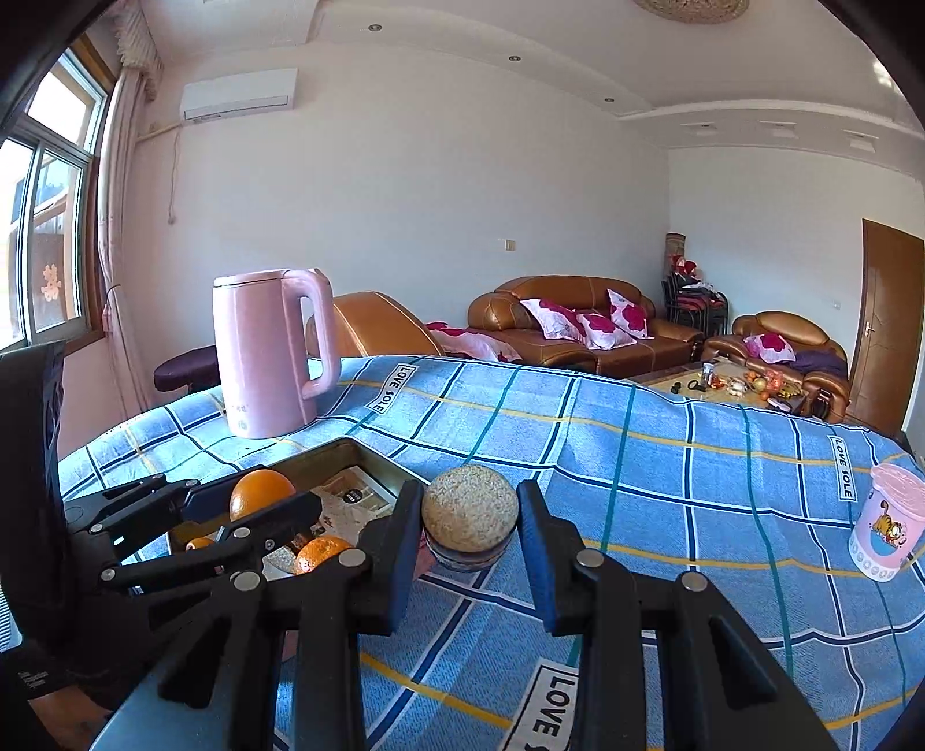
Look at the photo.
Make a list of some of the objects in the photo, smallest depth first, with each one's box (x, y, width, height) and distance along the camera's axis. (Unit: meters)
- orange fruit: [229, 469, 67, 53], 0.145 m
- rectangular metal tray: [168, 437, 260, 118], 0.309 m
- pink electric kettle: [213, 269, 128, 169], 0.408 m
- brown leather sofa: [305, 291, 140, 66], 1.243 m
- pink and white pillow: [427, 322, 95, 40], 1.539 m
- pink and white pillow: [520, 299, 66, 45], 2.276 m
- pink and white pillow: [576, 311, 59, 39], 2.400 m
- brown leather sofa: [468, 276, 235, 102], 2.440 m
- pink and white pillow: [608, 289, 42, 50], 2.779 m

